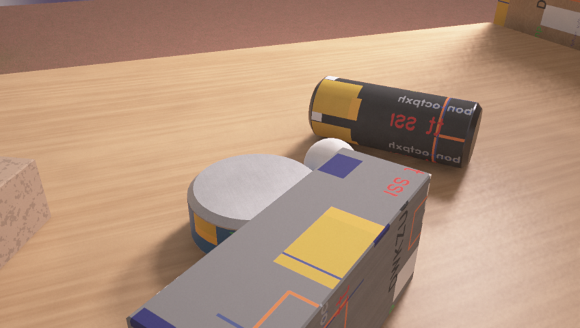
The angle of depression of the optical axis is 30 degrees.
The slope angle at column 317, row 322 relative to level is 90 degrees.
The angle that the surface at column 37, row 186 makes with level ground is 90 degrees.
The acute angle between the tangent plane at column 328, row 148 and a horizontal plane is 24 degrees.
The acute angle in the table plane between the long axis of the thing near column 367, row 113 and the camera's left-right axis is 27 degrees.
